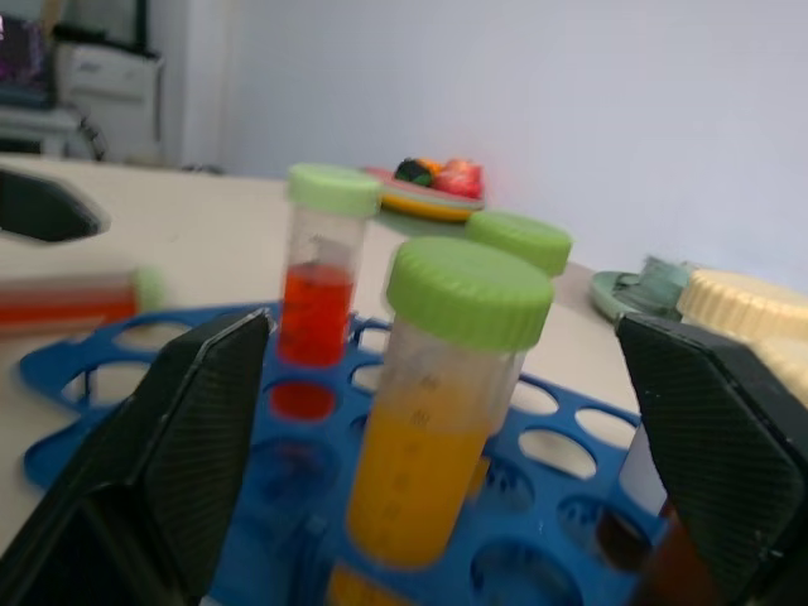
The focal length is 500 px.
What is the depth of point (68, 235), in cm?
21.1
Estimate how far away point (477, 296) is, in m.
0.097
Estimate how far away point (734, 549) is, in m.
0.065
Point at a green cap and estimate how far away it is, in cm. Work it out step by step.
Location: (472, 296)
Edge pixels: (393, 269), (545, 319)
Size in the image = √((545 − 393)² + (319 − 269)²) = 160 px
True size ≈ 3.3 cm
Distance = focal length × true size ÷ size in the image = 500 × 3.3 ÷ 160 = 10.3 cm
